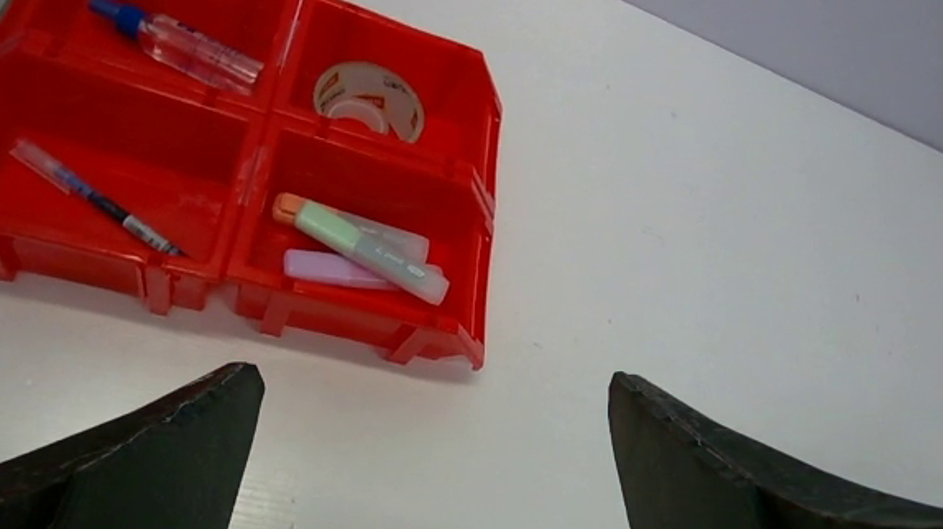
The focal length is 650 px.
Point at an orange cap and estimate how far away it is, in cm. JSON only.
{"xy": [286, 204], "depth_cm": 45.1}
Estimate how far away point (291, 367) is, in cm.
43.3
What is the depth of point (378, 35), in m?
0.48
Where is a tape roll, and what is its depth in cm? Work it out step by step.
Position in the image: (363, 92)
Endpoints: (319, 80), (422, 112)
Size in pixels = √((422 − 319)² + (112 − 80)²) = 108 px
Actual size ≈ 8.1 cm
Distance = focal length × actual size / size in pixels = 650 × 8.1 / 108 = 48.8 cm
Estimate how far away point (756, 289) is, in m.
0.63
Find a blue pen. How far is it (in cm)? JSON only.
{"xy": [27, 153], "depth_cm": 41.3}
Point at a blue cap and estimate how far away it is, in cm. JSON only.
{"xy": [125, 15], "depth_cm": 45.9}
